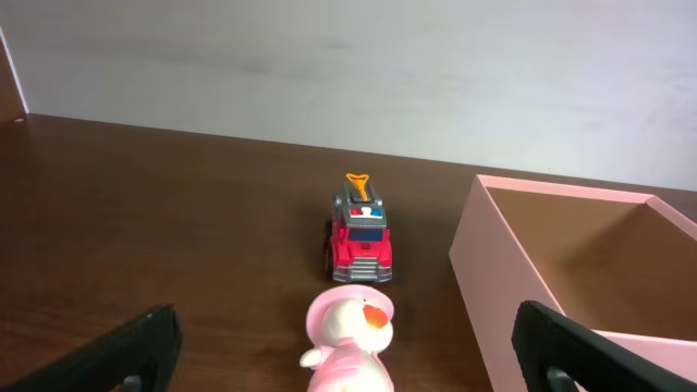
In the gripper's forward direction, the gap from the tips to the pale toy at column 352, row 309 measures 5 in.
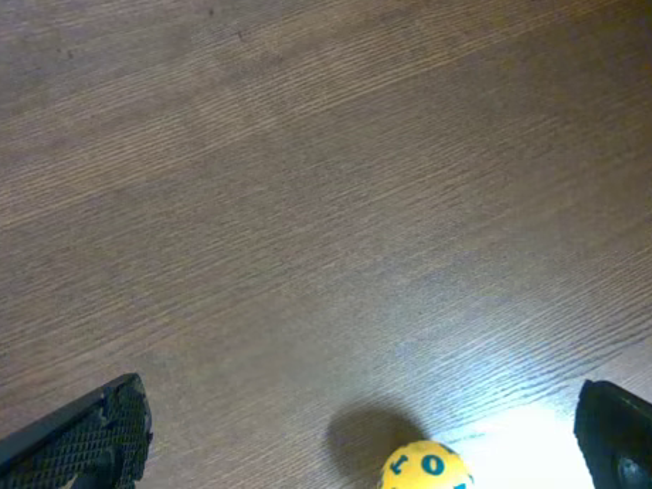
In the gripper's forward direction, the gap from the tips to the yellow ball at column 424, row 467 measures 5 in.
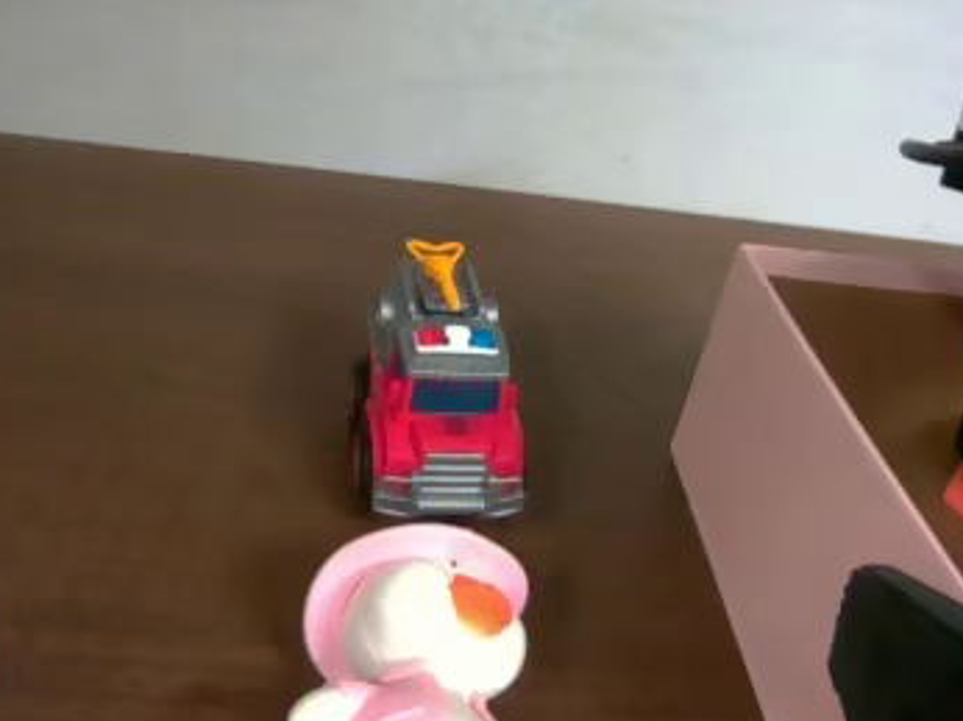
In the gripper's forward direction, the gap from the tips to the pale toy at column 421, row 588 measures 5 in.
